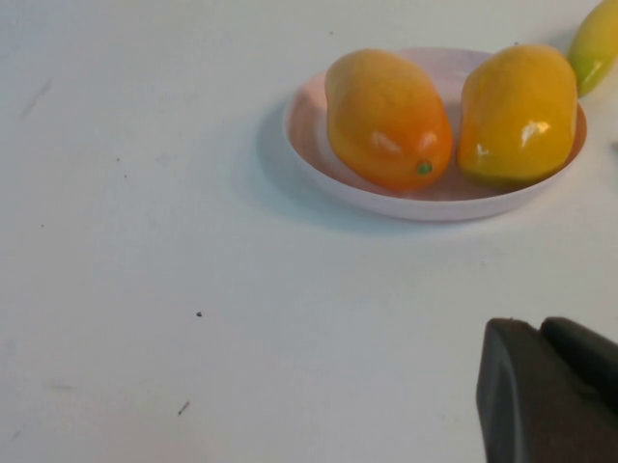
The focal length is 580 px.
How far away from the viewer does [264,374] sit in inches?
10.16

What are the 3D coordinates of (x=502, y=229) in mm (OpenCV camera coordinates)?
(106, -5, 315)

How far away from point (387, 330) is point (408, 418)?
0.148 feet

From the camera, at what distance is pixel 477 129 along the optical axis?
0.307 m

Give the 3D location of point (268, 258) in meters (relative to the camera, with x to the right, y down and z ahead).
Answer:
(-0.019, 0.011, 0.312)

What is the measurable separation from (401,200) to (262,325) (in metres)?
0.098

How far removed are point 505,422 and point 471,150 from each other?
254mm

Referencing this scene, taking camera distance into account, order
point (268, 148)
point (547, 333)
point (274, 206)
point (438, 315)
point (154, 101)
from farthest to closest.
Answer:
point (154, 101)
point (268, 148)
point (274, 206)
point (438, 315)
point (547, 333)

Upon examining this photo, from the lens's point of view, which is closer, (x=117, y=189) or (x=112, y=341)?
(x=112, y=341)

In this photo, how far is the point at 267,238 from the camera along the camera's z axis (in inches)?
12.72

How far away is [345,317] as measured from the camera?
0.278 m

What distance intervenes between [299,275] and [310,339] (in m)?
0.042

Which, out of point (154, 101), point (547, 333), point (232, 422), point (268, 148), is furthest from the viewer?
point (154, 101)

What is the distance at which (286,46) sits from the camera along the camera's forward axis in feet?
1.636

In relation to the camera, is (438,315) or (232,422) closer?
(232,422)

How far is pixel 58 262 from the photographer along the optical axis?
0.322 meters

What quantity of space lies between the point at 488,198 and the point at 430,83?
0.072m

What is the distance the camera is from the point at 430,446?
22.8 centimetres

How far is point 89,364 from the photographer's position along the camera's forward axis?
27.0cm

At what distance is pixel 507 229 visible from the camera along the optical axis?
315mm

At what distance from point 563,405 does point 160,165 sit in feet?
1.109

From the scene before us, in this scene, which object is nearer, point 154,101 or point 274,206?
point 274,206

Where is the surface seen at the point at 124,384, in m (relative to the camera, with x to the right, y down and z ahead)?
(-0.080, 0.065, 0.260)
